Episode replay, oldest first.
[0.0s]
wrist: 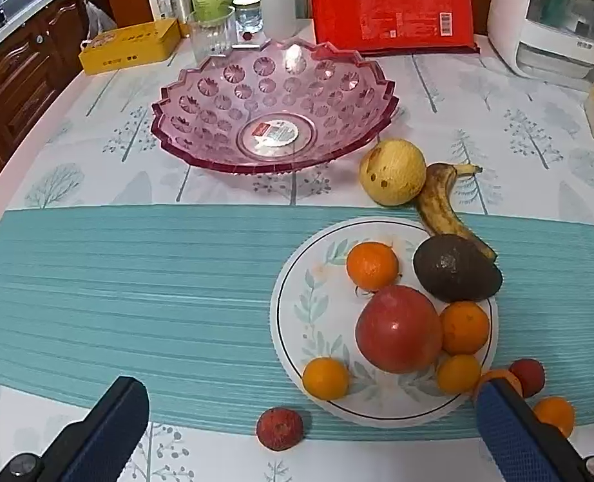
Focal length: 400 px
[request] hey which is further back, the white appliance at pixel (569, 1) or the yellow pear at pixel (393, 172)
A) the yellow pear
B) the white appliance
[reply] B) the white appliance
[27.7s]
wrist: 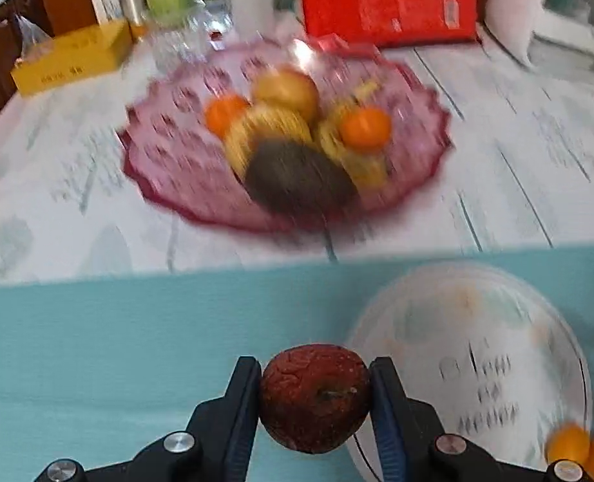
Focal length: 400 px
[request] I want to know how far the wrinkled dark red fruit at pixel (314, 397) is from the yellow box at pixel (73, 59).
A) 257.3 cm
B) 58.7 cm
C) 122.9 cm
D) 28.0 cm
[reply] B) 58.7 cm
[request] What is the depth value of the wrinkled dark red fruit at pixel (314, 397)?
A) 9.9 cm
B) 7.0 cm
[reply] A) 9.9 cm
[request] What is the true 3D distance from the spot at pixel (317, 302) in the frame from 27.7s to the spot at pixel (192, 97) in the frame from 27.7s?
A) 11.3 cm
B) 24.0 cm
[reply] B) 24.0 cm
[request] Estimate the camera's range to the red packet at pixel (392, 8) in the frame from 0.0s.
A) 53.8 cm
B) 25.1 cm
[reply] A) 53.8 cm
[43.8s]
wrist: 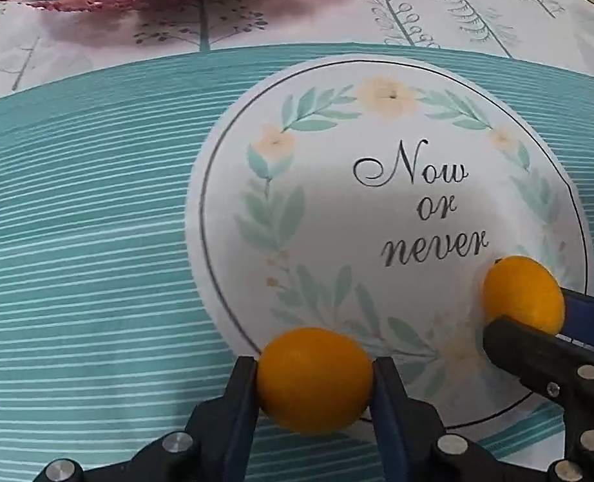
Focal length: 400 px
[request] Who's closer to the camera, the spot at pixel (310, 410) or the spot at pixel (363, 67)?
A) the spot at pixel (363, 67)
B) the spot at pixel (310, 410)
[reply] B) the spot at pixel (310, 410)
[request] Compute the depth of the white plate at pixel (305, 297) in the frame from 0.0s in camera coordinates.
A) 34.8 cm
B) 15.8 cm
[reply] A) 34.8 cm
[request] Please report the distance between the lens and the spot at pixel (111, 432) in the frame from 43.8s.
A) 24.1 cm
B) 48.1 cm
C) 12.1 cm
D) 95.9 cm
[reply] C) 12.1 cm
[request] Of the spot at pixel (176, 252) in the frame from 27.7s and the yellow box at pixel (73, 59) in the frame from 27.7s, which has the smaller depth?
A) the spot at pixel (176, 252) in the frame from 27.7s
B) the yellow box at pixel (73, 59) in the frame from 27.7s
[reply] A) the spot at pixel (176, 252) in the frame from 27.7s
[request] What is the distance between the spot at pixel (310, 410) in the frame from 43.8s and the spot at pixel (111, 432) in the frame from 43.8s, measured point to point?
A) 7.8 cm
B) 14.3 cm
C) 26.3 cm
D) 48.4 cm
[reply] A) 7.8 cm
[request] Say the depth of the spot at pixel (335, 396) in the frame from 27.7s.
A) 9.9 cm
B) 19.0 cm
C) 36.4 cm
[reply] A) 9.9 cm
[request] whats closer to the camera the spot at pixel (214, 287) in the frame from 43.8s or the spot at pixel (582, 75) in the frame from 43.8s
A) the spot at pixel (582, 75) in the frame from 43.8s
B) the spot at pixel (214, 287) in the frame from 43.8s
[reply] B) the spot at pixel (214, 287) in the frame from 43.8s
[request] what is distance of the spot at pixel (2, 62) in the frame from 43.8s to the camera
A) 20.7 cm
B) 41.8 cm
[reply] A) 20.7 cm
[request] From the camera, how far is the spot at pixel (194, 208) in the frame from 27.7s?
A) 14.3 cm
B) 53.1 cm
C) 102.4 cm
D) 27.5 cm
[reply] D) 27.5 cm
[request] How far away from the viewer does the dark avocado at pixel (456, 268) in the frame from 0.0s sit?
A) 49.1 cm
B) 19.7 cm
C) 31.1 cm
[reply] C) 31.1 cm
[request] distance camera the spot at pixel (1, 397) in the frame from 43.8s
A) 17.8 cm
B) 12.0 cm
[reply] B) 12.0 cm
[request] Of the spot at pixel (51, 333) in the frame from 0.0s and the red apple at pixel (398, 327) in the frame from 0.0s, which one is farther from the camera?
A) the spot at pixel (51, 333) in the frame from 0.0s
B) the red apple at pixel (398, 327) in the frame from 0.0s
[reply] A) the spot at pixel (51, 333) in the frame from 0.0s
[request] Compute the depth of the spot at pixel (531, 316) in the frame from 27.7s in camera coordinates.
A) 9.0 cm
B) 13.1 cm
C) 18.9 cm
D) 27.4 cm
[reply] D) 27.4 cm
